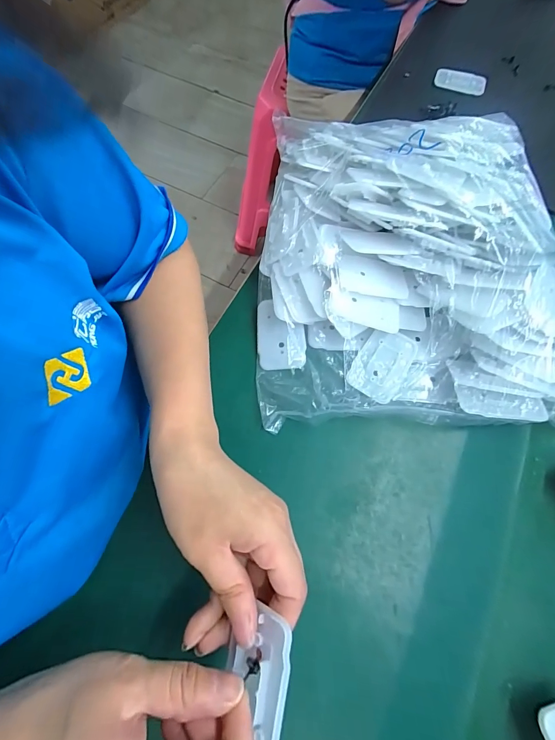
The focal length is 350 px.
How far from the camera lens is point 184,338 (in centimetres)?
25.1

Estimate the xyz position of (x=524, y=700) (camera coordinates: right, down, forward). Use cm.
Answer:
(16.8, 22.3, 27.5)

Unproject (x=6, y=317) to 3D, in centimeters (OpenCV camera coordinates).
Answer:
(-11.9, -2.4, 14.7)

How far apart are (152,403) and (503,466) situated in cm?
29.2

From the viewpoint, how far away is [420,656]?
272mm

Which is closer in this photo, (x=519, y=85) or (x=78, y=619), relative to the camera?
(x=78, y=619)

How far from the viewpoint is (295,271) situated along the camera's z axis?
1.071 ft

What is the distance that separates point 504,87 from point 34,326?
0.665m

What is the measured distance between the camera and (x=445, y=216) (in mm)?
303

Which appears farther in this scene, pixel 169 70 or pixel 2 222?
pixel 169 70

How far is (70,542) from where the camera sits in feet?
0.717

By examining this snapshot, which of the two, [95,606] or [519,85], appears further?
[519,85]

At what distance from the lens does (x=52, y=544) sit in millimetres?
206

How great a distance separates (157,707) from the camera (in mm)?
183

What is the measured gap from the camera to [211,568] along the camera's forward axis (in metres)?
0.203

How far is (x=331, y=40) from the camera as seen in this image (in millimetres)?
598

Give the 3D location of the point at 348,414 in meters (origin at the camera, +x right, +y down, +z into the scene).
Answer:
(0.059, 0.034, 0.306)

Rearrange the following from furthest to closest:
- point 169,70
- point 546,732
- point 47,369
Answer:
point 169,70 > point 546,732 > point 47,369

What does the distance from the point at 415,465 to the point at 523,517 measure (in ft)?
0.297

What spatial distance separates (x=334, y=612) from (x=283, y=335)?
0.718 ft

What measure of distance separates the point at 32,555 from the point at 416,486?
27.1 cm

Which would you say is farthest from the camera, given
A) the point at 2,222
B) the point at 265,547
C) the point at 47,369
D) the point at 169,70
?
the point at 169,70

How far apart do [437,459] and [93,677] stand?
10.77 inches
